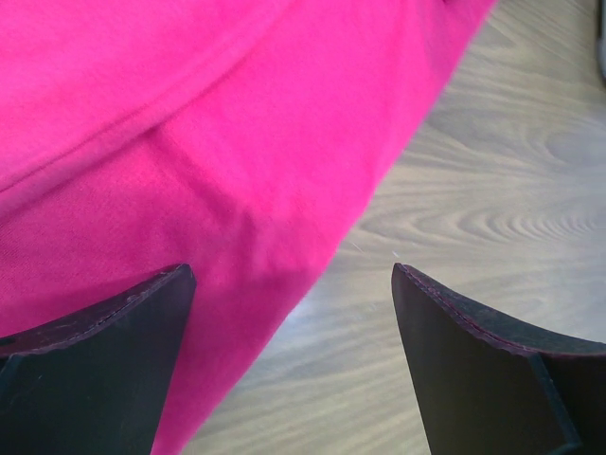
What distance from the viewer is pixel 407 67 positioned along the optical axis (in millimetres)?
203

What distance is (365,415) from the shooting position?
21.8 cm

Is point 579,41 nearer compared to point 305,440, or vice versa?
point 305,440

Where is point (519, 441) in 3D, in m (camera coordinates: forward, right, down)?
(0.068, 0.040, 0.039)

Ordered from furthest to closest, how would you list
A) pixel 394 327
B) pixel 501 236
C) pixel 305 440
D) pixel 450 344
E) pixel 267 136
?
pixel 501 236 → pixel 394 327 → pixel 305 440 → pixel 267 136 → pixel 450 344

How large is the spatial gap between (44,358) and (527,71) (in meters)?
0.352

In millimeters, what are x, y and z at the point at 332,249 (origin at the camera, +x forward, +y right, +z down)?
(189, 14, 9)

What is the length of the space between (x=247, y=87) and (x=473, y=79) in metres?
0.177

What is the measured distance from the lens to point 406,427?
0.239 meters

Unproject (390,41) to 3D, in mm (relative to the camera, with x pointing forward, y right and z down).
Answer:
(194, 45, -101)

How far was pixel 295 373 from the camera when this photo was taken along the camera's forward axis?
187 mm

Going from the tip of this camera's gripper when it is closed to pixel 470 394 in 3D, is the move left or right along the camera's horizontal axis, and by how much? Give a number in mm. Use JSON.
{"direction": "right", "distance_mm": 43}

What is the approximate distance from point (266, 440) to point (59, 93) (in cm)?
17.1

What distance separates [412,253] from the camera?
229mm

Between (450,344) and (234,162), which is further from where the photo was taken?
(234,162)

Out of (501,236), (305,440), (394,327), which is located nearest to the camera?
(305,440)

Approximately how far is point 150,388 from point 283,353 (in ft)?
0.261

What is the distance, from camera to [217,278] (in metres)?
0.153

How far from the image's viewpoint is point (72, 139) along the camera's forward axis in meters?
0.123

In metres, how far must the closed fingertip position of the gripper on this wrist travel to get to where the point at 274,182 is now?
0.041

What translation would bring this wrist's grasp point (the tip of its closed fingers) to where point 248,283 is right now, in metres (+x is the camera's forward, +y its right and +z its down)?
(0.011, -0.019, 0.006)

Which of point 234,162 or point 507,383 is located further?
point 234,162

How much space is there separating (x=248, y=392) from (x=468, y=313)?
11.8 centimetres

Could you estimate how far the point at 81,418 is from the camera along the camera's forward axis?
3.08 inches

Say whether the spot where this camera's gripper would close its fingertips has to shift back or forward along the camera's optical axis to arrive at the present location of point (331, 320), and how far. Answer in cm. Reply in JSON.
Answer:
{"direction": "forward", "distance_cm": 4.8}

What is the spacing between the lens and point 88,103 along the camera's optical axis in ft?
0.411

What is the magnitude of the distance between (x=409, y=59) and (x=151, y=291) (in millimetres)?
178
